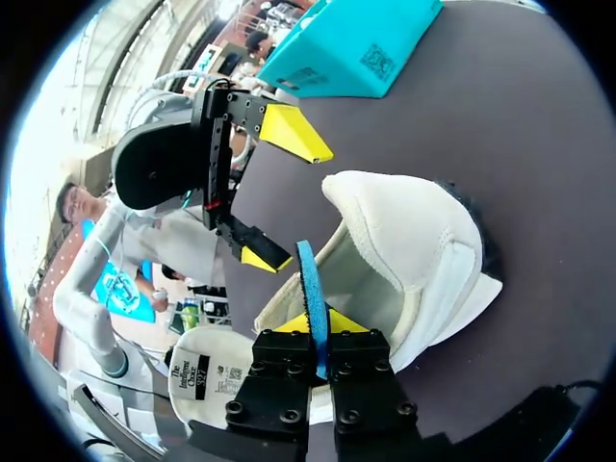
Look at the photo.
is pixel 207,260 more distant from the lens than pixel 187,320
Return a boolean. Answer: False
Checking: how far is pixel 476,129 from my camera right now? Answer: 12 cm
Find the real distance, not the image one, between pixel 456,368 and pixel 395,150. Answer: 21 cm
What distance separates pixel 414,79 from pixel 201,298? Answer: 235 cm
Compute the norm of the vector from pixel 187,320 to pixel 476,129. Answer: 228 cm
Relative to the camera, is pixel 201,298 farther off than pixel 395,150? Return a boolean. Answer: True
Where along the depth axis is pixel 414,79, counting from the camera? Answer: 18 cm
